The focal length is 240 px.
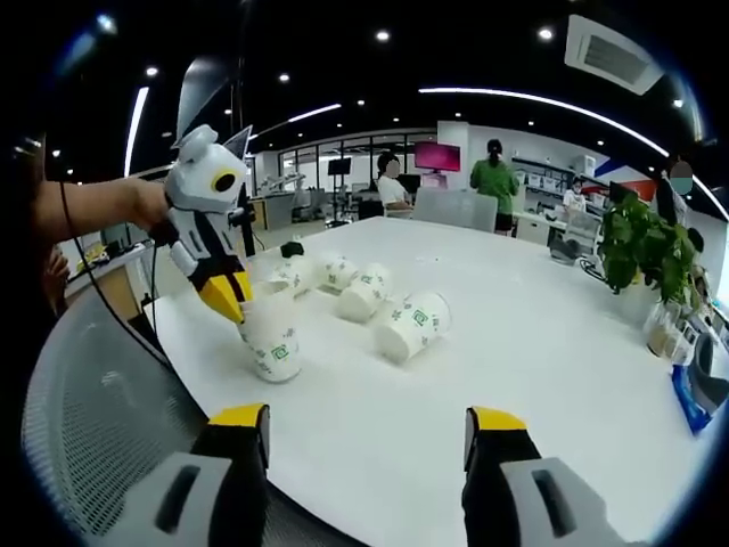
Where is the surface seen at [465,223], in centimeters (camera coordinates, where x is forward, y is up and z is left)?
(107.7, 34.9, -49.5)

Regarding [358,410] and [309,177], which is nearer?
[358,410]

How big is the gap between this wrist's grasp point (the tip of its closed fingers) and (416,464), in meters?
0.098

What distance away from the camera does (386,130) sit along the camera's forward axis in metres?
4.702

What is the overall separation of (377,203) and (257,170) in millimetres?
3168

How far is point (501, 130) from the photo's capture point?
11.550 ft

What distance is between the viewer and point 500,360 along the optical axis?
27.1 cm

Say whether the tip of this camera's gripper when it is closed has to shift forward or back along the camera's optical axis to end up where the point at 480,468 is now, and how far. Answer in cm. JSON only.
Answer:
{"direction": "back", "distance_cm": 6.5}

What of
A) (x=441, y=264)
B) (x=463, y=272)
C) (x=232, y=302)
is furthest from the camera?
(x=441, y=264)

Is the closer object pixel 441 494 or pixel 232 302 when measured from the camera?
pixel 441 494

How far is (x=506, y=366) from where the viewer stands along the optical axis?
260 mm

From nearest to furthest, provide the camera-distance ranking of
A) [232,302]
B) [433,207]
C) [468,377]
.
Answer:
[232,302]
[468,377]
[433,207]

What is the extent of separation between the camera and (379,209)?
410.0 cm

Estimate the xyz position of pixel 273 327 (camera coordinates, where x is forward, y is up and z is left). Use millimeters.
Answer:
(213, -31, 85)

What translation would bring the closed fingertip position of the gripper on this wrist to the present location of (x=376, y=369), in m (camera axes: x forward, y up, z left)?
(0.143, -0.032, -0.002)

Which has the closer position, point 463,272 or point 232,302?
point 232,302

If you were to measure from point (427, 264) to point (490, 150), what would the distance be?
6.919 feet

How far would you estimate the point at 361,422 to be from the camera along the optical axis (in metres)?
0.205

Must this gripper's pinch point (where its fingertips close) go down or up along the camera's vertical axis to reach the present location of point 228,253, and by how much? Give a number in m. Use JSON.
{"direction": "up", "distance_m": 0.097}

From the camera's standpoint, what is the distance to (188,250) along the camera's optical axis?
0.167m

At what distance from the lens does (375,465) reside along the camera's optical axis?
6.43 inches

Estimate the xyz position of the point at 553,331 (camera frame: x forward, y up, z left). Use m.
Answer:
(0.315, -0.062, -0.321)

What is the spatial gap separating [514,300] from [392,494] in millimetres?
419

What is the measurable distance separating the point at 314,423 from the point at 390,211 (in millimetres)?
2114

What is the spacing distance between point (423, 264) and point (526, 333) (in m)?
0.321

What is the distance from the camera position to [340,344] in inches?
12.34

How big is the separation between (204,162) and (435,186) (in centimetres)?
313.2
